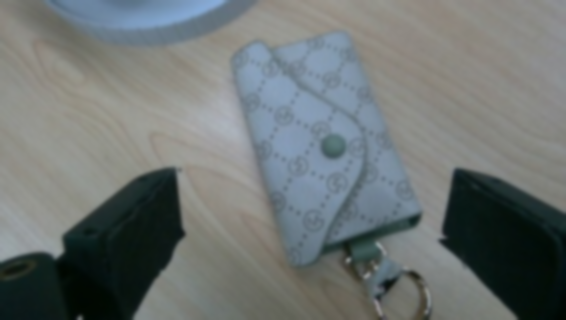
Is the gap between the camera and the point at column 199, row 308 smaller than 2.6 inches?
no
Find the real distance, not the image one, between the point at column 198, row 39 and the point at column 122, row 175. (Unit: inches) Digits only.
3.5
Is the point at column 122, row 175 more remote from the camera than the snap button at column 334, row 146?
yes
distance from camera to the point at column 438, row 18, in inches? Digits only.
6.8
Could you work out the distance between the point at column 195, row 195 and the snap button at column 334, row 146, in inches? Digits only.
3.0
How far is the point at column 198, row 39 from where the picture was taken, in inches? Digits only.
6.9
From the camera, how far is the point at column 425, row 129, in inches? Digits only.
6.2
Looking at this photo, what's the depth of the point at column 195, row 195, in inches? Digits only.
6.0
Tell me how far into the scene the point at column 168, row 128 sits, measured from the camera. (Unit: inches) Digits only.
6.4
